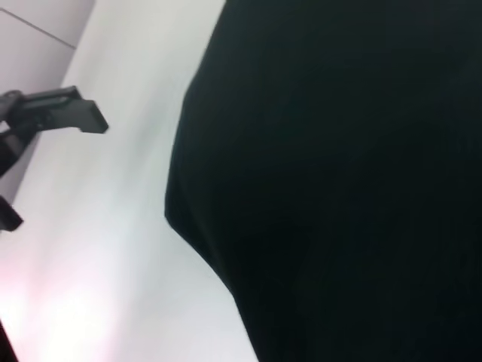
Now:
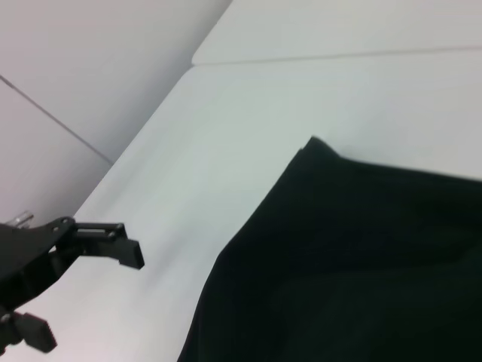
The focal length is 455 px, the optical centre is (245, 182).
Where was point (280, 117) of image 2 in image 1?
out of view
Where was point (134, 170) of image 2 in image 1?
[97, 48]
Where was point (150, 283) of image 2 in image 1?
[133, 154]
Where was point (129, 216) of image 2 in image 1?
[101, 95]
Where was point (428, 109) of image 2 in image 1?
out of view
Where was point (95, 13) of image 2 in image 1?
out of view
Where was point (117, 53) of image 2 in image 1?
out of view
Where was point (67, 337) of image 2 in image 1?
[66, 225]
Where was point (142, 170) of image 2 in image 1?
[105, 45]
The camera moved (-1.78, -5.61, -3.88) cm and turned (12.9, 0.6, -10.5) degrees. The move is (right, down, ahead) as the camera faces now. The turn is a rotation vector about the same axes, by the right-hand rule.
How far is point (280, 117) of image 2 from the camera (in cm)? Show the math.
Match in image 1: out of view, so can't triangulate
Depth ~ 53.3 cm
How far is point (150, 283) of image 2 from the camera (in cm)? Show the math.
Match in image 1: (133, 154)
Lens distortion: small
Corrected for the turn = (133, 154) rotated by (-12.9, -0.6, 10.5) degrees = (125, 236)
Disparity in y = 236 - 283 = -47 px
Pixels from centre = 236 - 182 = 54 px
Depth = (focal length * move down - pixels from centre * move ahead) / disparity = (455 * (-5.61) - 54 * (-3.88)) / (-47) = (-2552.55 - (-209.52)) / (-47) = -2343.03 / (-47) = 49.9 cm
